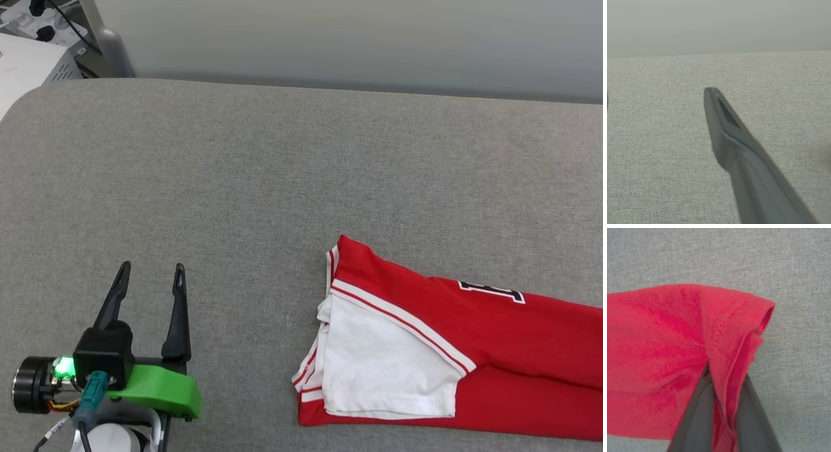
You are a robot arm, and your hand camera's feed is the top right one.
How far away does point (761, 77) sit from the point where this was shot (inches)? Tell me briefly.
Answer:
Point (761, 77) sits 15.0 in from the camera.
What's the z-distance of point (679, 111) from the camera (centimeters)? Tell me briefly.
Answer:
In this image, the depth of point (679, 111) is roughly 30.5 cm.
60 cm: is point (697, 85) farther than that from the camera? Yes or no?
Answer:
no
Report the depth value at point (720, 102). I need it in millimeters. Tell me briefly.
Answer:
The z-distance from the camera to point (720, 102) is 100 mm.
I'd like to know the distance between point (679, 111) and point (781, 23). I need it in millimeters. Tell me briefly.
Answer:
The 3D distance between point (679, 111) and point (781, 23) comes to 463 mm.
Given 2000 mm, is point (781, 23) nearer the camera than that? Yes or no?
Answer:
yes
